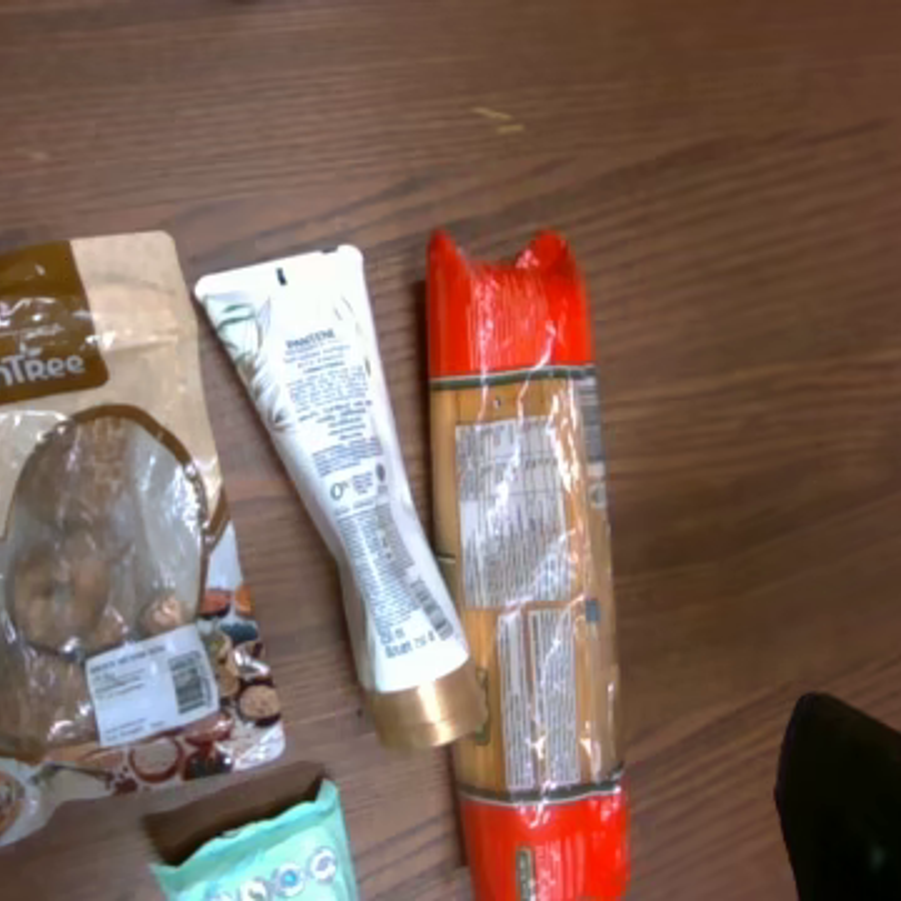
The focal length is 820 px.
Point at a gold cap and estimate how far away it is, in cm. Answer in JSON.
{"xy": [426, 714], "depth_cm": 31.9}
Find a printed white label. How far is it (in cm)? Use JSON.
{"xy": [153, 689], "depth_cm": 32.4}
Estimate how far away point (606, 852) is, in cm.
35.2
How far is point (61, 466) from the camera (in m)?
0.315
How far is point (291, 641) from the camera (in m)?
0.361
